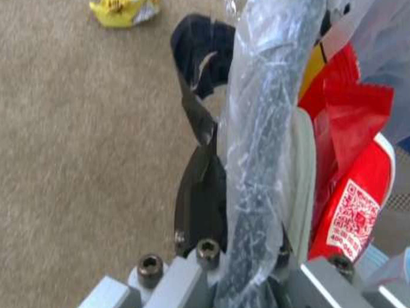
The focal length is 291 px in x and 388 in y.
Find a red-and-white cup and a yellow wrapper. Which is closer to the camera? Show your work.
Red-and-white cup: pixel (357, 208), depth ≈ 16.1 cm
Yellow wrapper: pixel (123, 6), depth ≈ 40.6 cm
Comparison: 16.1 < 40.6
Closer to the camera: red-and-white cup
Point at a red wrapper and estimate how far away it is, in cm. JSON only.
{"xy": [351, 119], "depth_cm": 15.3}
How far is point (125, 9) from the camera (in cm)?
41.0
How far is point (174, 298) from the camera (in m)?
0.08
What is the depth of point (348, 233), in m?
0.16
